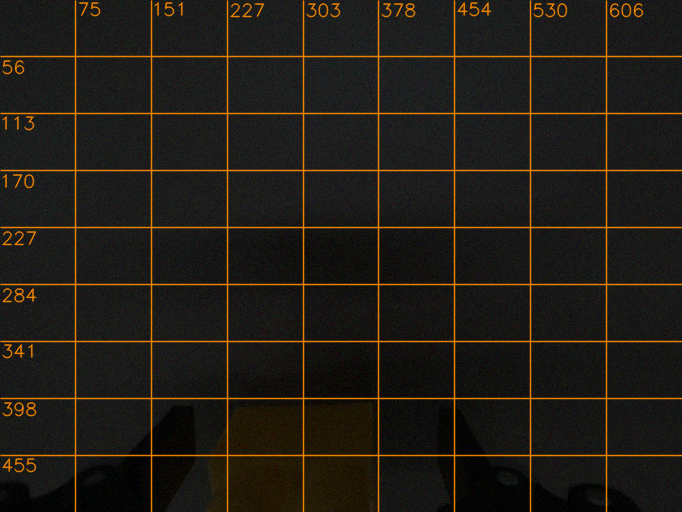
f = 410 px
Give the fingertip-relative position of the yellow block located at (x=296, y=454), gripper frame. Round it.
1 centimetre left / 1 centimetre down / 1 centimetre back
